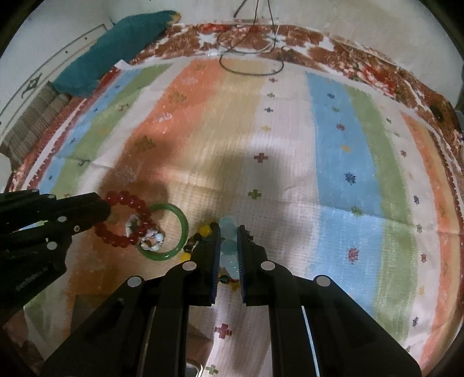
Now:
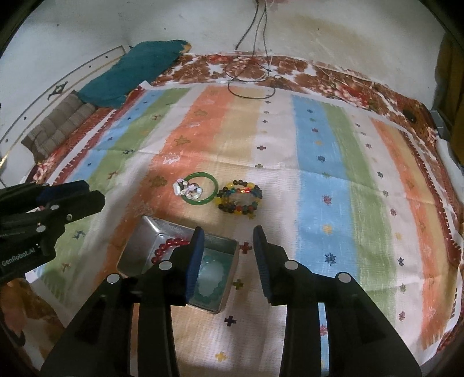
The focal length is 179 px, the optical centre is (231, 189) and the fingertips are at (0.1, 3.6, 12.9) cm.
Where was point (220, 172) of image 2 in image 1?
[193, 203]
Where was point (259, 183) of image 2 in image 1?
[252, 228]
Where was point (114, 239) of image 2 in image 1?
[69, 293]
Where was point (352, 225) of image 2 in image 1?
[376, 288]
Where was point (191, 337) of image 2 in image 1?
out of view
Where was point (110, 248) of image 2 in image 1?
[68, 302]
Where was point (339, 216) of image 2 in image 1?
[364, 278]
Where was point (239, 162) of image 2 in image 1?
[223, 186]
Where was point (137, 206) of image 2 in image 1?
[86, 254]
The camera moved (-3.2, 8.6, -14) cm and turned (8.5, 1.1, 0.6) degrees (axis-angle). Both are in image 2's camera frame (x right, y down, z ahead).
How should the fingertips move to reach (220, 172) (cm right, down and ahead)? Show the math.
Match in image 1: (193, 203)
Lens distortion: small
Without the rotation = (193, 203) rotated by (-8.5, -1.1, -0.6) degrees = (189, 231)
Parallax in y = 231 − 172 = 59 px
Pixels from centre = 231 − 189 = 42 px
Depth = (focal length × move down − pixels from centre × move ahead) / parallax = (179 × 8.6 − 42 × (-14)) / 59 = (1539.4 − (-588)) / 59 = 2127.4 / 59 = 36.1 cm
Right of the camera ≈ -2.1 cm
Down from the camera ≈ -3.6 cm
From the fingertips = (right, down, depth) − fingertips = (-2.1, -3.6, 36.1) − (0.1, 3.6, 12.9) = (-2.2, -7.2, 23.2) cm
Between the fingers? no
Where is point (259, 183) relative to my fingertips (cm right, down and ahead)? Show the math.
Match in image 1: (252, 228)
Lens distortion: small
Without the rotation = (252, 228) rotated by (-8.5, -1.1, -0.6) degrees = (250, 257)
Parallax in y = 257 − 183 = 74 px
Pixels from centre = 257 − 189 = 68 px
Depth = (focal length × move down − pixels from centre × move ahead) / parallax = (179 × 8.6 − 68 × (-14)) / 74 = (1539.4 − (-952)) / 74 = 2491.4 / 74 = 33.7 cm
Right of the camera = (x − centre x) × depth / focal length = (259 − 231) × 33.7 / 179 = 5.3 cm
Down from the camera = (y − centre y) × depth / focal length = (183 − 189) × 33.7 / 179 = -1.1 cm
From the fingertips = (right, down, depth) − fingertips = (5.3, -1.1, 33.7) − (0.1, 3.6, 12.9) = (5.2, -4.7, 20.8) cm
Between the fingers? no
